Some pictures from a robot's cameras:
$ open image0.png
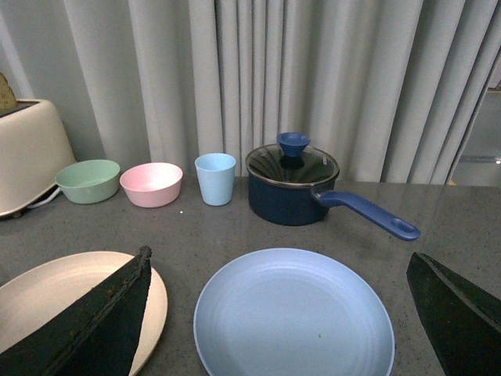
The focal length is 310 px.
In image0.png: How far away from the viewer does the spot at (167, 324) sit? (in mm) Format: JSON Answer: {"answer_mm": 374}
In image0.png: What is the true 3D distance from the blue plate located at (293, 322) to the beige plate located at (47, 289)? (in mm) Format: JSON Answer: {"answer_mm": 320}
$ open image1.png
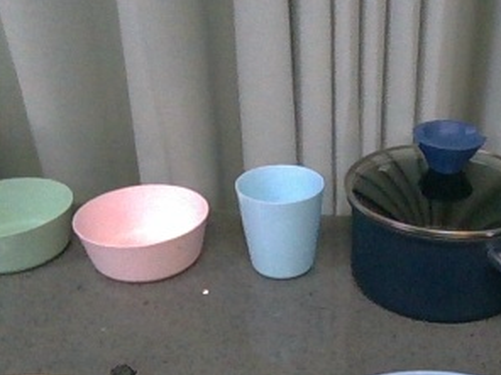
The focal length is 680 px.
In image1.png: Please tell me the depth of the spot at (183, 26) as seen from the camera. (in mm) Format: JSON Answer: {"answer_mm": 659}
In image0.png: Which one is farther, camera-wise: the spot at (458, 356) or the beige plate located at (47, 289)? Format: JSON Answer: {"answer": "beige plate located at (47, 289)"}
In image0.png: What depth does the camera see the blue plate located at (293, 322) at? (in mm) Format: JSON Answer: {"answer_mm": 376}
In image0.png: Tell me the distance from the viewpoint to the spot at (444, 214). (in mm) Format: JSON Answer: {"answer_mm": 599}
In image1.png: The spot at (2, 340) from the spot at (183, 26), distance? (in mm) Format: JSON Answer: {"answer_mm": 320}
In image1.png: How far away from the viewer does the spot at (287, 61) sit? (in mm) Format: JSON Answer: {"answer_mm": 641}
